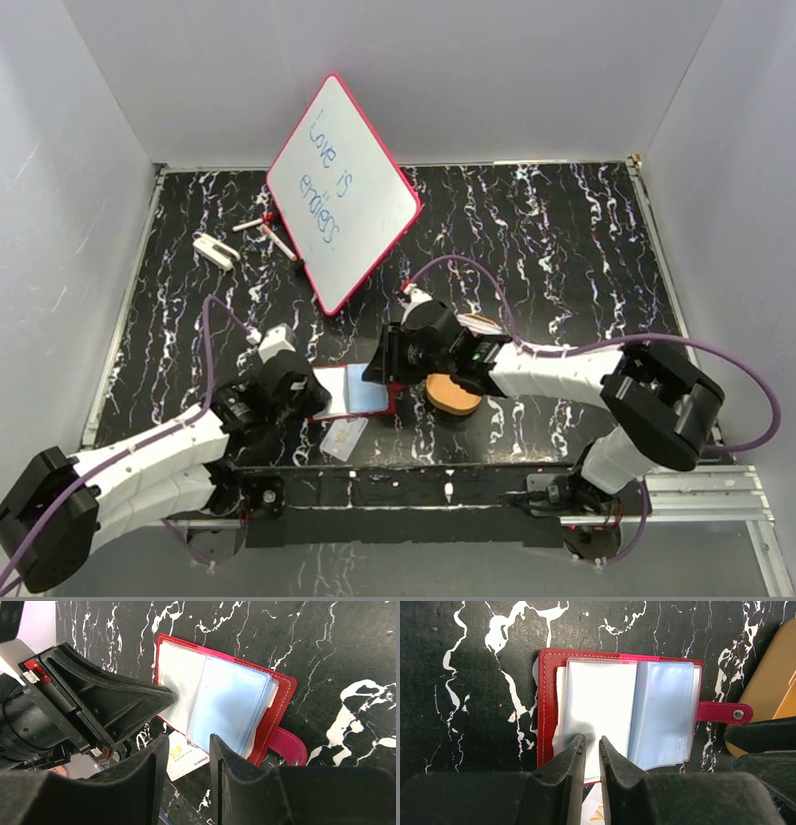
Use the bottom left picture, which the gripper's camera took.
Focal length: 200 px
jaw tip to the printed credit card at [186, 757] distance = 0.106 m
